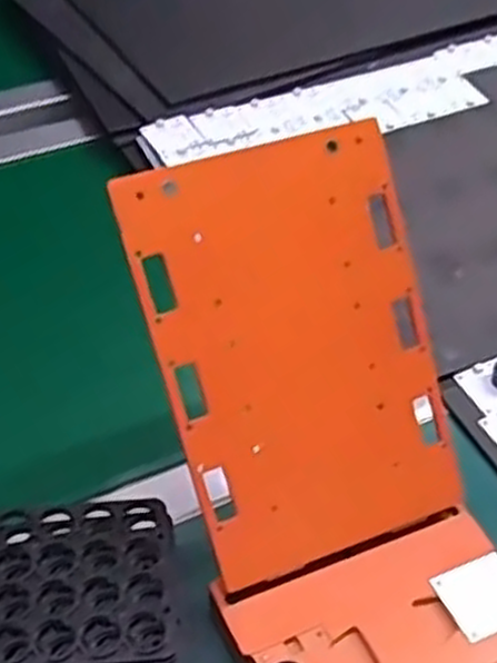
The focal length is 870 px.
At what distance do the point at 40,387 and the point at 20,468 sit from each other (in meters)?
0.075

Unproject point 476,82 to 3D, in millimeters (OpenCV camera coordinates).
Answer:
(222, -238, 895)

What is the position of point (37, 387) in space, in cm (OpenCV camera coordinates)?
(-19.0, 5.1, 77.4)

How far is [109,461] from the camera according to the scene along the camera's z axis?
0.788 m

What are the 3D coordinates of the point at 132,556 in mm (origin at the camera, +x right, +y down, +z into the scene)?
(-65, 126, 469)

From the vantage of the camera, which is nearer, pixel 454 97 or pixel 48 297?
pixel 48 297

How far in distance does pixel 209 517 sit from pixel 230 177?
0.612 feet

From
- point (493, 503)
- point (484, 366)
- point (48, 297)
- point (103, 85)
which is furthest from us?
point (103, 85)

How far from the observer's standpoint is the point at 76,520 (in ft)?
1.591

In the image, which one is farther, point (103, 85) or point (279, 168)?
point (103, 85)

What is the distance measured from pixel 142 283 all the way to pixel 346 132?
144mm

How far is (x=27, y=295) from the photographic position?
776 mm

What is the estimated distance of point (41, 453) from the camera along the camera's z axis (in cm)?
77.0

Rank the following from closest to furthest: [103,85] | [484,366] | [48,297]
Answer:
[484,366]
[48,297]
[103,85]

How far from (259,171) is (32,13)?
0.574 metres

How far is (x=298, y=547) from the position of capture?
0.493m

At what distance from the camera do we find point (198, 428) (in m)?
0.471

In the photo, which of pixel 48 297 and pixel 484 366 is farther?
pixel 48 297

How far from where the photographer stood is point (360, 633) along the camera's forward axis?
47.7cm

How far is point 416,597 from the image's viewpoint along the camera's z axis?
1.622ft

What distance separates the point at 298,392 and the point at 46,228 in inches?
14.76

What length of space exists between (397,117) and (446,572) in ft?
1.664

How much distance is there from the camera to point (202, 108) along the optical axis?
84.9 centimetres
